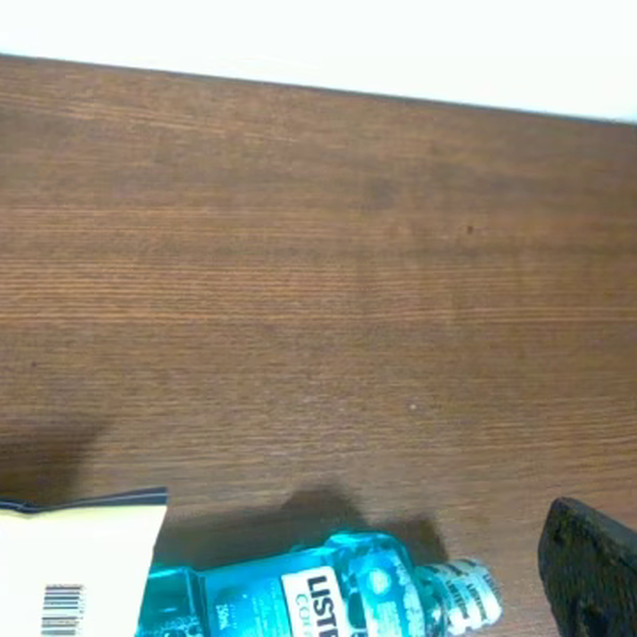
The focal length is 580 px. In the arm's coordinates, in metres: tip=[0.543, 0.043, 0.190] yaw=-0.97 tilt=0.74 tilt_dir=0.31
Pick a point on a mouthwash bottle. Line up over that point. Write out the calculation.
Mouthwash bottle: at (344, 590)
Spot straight below the gripper: (166, 499)
Gap right in the picture ≈ 0.080 m
Gap up in the picture ≈ -0.039 m
Picture right, in the arm's axes = (cos(yaw), sin(yaw)) = (cos(-0.97), sin(-0.97)) = (0.565, -0.825)
Picture up, in the arm's axes = (-sin(yaw), cos(yaw)) = (0.825, 0.565)
Move = gap right × picture right + gap up × picture up = 0.080 × (0.565, -0.825) + (-0.039) × (0.825, 0.565) = (0.013, -0.088) m
Target = tip + move = (0.543, 0.043) + (0.013, -0.088) = (0.556, -0.045) m
Length of the move = √(0.013² + (-0.088)²) = 0.089 m
Lined up already (within 0.02 m)? 0.089 ≥ 0.02, so no
